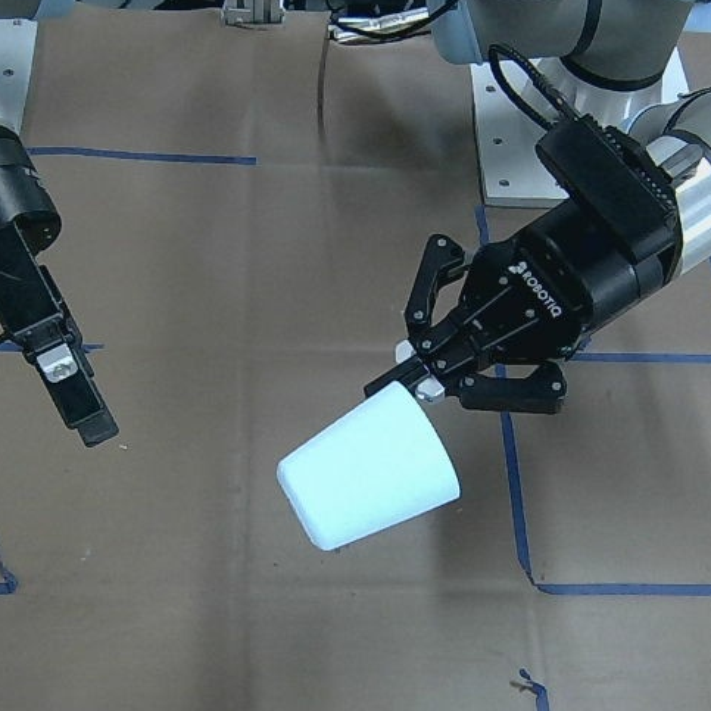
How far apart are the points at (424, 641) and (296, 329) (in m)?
0.327
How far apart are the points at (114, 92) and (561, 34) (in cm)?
48.9
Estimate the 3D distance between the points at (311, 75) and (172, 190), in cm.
22.2
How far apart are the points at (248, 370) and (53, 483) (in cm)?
20.3
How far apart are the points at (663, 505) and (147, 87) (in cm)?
70.9
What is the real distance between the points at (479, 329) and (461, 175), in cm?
55.3
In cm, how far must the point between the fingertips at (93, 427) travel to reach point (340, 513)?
14.7
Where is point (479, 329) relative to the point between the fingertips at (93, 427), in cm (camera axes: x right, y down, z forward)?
21.8, -5.7, 1.3
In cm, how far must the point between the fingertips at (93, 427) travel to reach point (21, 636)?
32.2
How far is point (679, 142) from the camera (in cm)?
58.0
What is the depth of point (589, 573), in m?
0.871
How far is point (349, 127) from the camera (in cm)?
111.7
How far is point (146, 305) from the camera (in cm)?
99.4
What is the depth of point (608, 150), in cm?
52.3
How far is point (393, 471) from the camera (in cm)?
55.5
